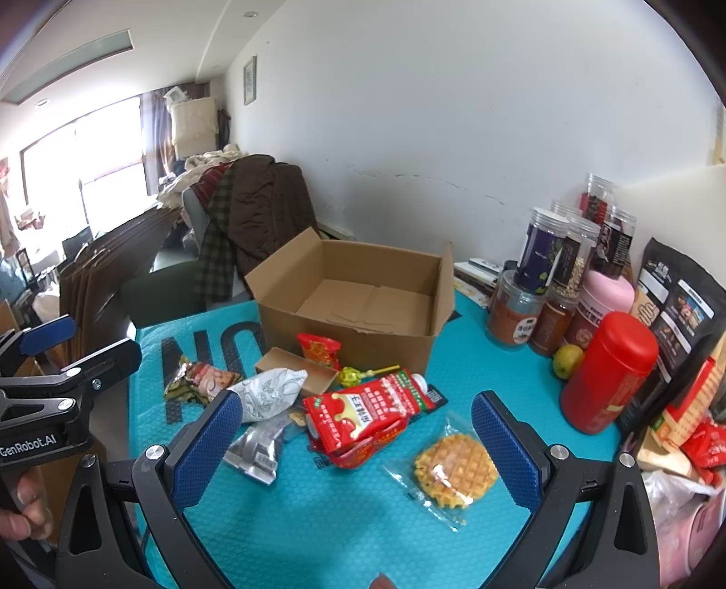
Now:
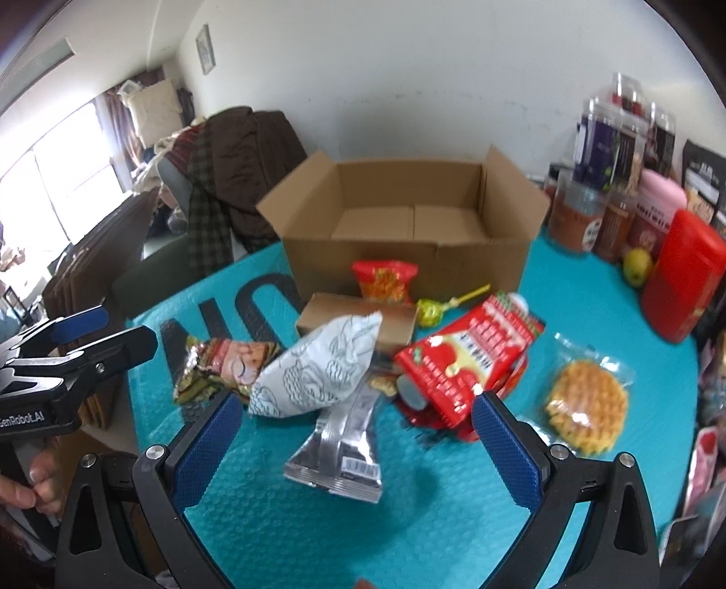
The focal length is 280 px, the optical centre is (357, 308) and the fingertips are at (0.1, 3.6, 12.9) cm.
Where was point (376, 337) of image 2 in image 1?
[301, 386]
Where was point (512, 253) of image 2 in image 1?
[418, 345]
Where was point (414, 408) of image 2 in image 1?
[314, 438]
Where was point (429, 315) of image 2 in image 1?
[349, 378]
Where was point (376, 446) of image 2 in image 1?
[281, 453]
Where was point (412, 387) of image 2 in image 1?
[311, 423]
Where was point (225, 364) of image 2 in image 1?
[203, 380]
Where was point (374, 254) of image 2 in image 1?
[314, 329]
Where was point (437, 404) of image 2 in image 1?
[323, 438]
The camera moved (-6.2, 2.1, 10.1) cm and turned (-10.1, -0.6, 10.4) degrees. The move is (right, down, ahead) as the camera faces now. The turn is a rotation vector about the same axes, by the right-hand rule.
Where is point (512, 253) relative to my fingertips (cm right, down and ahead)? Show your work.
Match in image 1: (418, 345)
Lens distortion: too large to triangulate
Depth ≈ 21.1 cm
Right of the camera ≈ 13.4 cm
Down from the camera ≈ -4.8 cm
Offset = (right, down, depth) - fingertips = (13.4, -4.8, 21.1) - (0.1, 3.6, 12.9) = (13.3, -8.4, 8.2) cm
Between the fingers? no
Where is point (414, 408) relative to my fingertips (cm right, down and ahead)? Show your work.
Match in image 1: (314, 438)
Lens distortion: too large to triangulate
Depth ≈ 18.5 cm
Right of the camera ≈ 4.0 cm
Down from the camera ≈ 7.0 cm
Offset = (right, down, depth) - fingertips = (4.0, 7.0, 18.5) - (0.1, 3.6, 12.9) = (3.9, 3.4, 5.6) cm
Between the fingers? no
